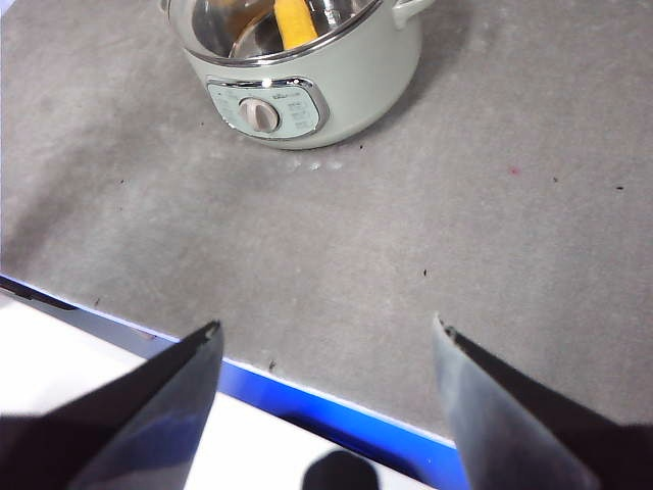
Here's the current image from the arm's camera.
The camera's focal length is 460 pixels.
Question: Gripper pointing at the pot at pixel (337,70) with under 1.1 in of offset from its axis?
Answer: no

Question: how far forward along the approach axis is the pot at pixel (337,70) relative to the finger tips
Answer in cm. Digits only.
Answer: 33.3

